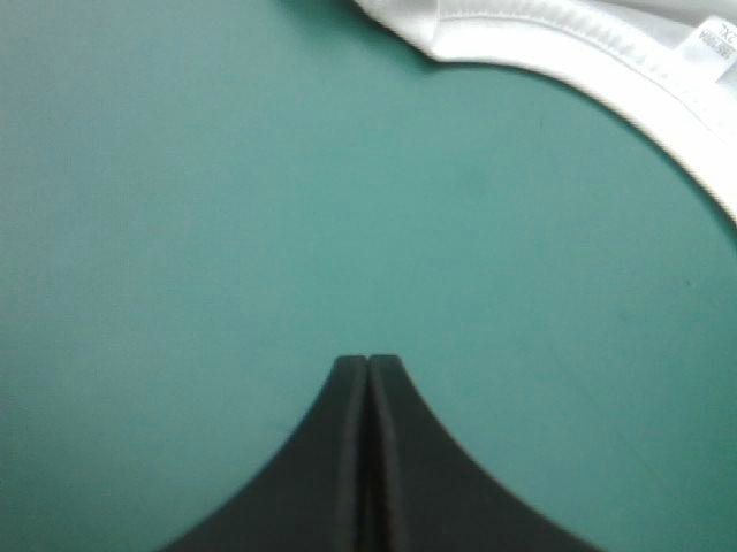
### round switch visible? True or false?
False.

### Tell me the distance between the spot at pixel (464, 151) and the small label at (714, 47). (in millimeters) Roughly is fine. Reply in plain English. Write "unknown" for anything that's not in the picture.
Going straight from the spot at pixel (464, 151) to the small label at (714, 47) covers 85 mm.

